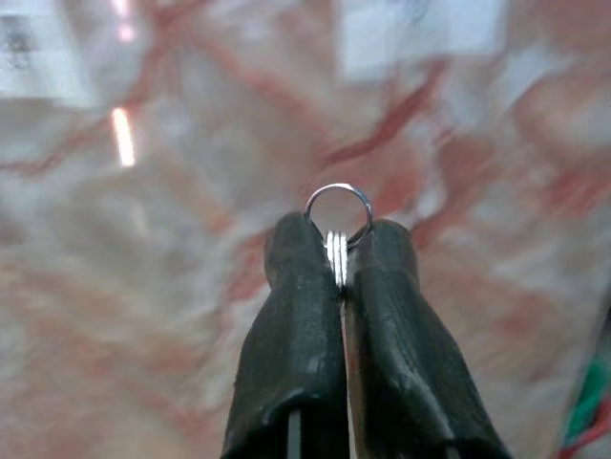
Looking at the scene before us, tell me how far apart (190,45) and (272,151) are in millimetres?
93

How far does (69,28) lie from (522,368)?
464mm

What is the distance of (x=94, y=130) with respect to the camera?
1.016 feet

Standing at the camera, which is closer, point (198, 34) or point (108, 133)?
point (198, 34)

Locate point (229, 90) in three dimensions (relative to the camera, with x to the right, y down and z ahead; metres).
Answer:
(-0.062, -0.099, 0.282)

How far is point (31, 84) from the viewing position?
300mm

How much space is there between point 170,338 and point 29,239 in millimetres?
167

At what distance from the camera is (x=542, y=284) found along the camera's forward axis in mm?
313

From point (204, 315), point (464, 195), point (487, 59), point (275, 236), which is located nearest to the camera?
point (275, 236)

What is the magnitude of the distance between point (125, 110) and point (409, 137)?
217 millimetres

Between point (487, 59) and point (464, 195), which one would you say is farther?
point (464, 195)

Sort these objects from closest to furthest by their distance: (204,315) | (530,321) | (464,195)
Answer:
(464,195), (530,321), (204,315)

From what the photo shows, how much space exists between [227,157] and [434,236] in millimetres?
175

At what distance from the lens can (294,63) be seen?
0.878 feet

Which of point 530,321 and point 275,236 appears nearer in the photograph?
point 275,236

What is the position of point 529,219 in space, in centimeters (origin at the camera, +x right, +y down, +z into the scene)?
(16.1, -0.5, 29.1)

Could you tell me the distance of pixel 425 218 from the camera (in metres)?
0.302

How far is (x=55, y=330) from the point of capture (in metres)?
0.424

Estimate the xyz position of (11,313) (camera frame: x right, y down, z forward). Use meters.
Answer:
(-0.335, 0.096, 0.423)

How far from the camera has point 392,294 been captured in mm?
68

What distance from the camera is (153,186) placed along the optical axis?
325 mm

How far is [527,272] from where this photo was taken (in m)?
0.310

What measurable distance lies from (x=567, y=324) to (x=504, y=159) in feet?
0.528
